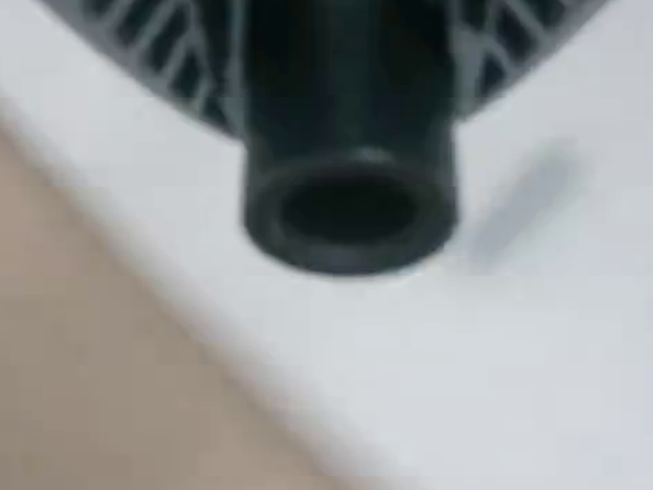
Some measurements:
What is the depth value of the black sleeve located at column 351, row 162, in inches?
4.0 in
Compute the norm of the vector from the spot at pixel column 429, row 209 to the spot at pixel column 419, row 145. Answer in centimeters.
1.3 cm
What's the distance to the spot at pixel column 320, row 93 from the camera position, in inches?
4.1 in
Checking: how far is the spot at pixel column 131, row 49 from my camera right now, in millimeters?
95 mm
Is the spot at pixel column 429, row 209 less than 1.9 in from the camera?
No
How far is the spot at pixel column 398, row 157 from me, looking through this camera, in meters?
0.102 m
